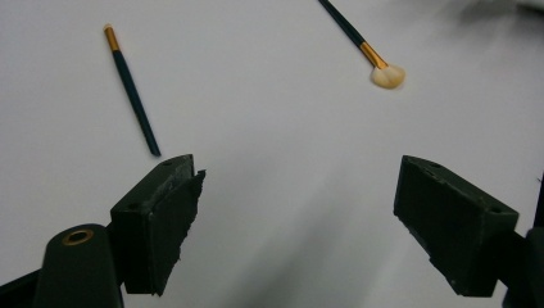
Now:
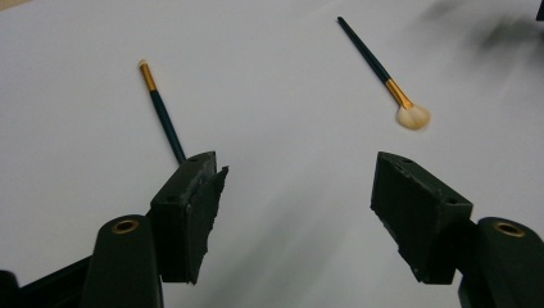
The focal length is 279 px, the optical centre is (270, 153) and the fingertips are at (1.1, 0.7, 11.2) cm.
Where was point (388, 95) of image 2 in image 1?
[362, 57]
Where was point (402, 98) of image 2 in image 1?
[376, 59]
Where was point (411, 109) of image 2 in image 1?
[385, 69]
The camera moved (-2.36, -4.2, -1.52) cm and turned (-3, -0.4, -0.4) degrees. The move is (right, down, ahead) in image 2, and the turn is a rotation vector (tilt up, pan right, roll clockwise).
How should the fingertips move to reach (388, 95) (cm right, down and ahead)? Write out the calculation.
In image 1: (362, 57)
Lens distortion: small
Without the rotation = (362, 57) rotated by (3, 0.4, 0.4) degrees = (367, 41)
Disparity in y = 41 − 95 = -54 px
Pixels from centre = 41 − 153 = -112 px
Depth = (focal length × move down − pixels from centre × move ahead) ÷ disparity = (279 × (-4.2) − (-112) × (-1.52)) ÷ (-54) = (-1171.8 − 170.24) ÷ (-54) = -1342.04 ÷ (-54) = 24.9 cm
Right of the camera = (x − centre x) × depth ÷ focal length = (388 − 270) × 24.9 ÷ 279 = 10.5 cm
Down from the camera = (y − centre y) × depth ÷ focal length = (95 − 153) × 24.9 ÷ 279 = -5.2 cm
From the fingertips = (right, down, depth) − fingertips = (10.5, -5.2, 24.9) − (1.1, 0.7, 11.2) = (9.4, -5.9, 13.7) cm
Would closing now pinch that exact spot? no
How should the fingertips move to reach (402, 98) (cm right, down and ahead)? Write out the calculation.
In image 1: (376, 59)
Lens distortion: small
Without the rotation = (376, 59) rotated by (3, 0.4, 0.4) degrees = (381, 43)
Disparity in y = 43 − 98 = -55 px
Pixels from centre = 43 − 153 = -110 px
Depth = (focal length × move down − pixels from centre × move ahead) ÷ disparity = (279 × (-4.2) − (-110) × (-1.52)) ÷ (-55) = (-1171.8 − 167.2) ÷ (-55) = -1339 ÷ (-55) = 24.3 cm
Right of the camera = (x − centre x) × depth ÷ focal length = (402 − 270) × 24.3 ÷ 279 = 11.5 cm
Down from the camera = (y − centre y) × depth ÷ focal length = (98 − 153) × 24.3 ÷ 279 = -4.8 cm
From the fingertips = (right, down, depth) − fingertips = (11.5, -4.8, 24.3) − (1.1, 0.7, 11.2) = (10.4, -5.5, 13.1) cm
Would closing now pinch that exact spot? no
